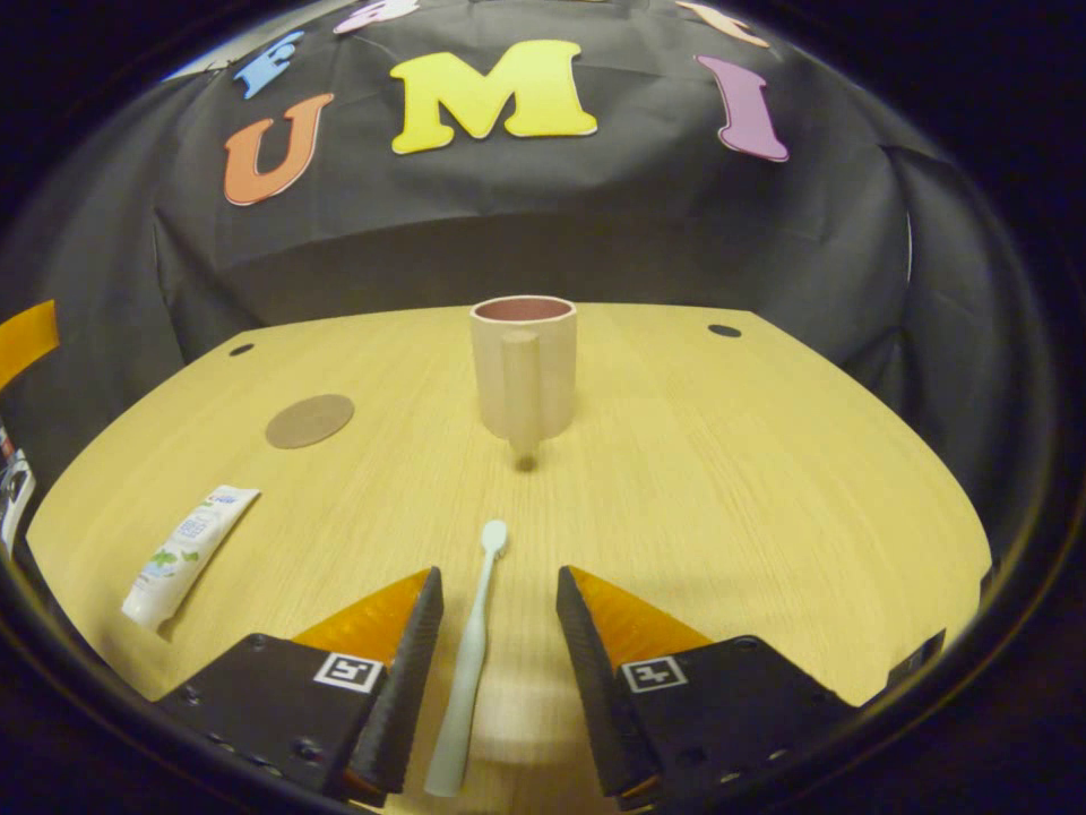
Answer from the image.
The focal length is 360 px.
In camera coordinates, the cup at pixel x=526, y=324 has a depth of 208 mm.
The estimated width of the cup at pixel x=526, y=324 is 67 mm.
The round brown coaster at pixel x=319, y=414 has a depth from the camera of 315 mm.
